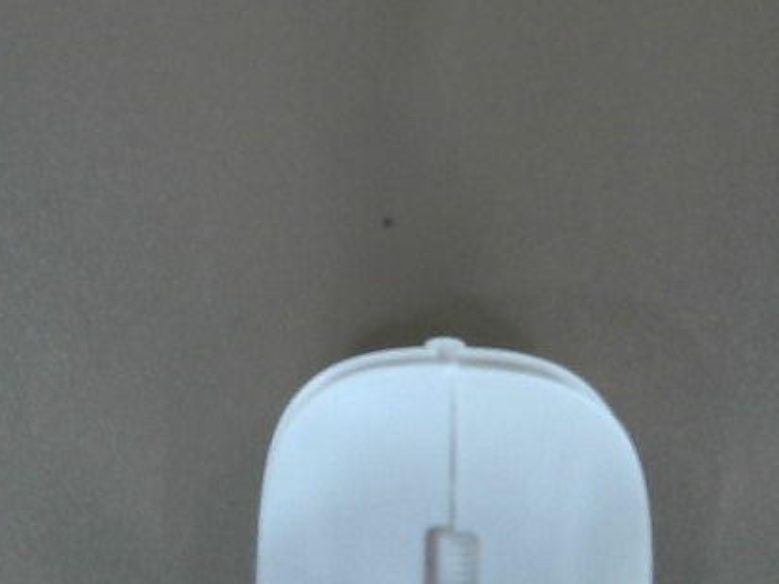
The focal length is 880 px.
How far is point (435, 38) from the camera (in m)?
0.136
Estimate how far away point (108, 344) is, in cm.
15.0
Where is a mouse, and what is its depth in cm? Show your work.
Pixel: (456, 520)
Opposite edges: (259, 506), (647, 506)
Size in the image = 647 − 259 = 388 px
Actual size ≈ 6.1 cm
Distance from the camera = focal length × actual size / size in the image = 880 × 6.1 / 388 = 13.8 cm
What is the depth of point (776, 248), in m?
0.143
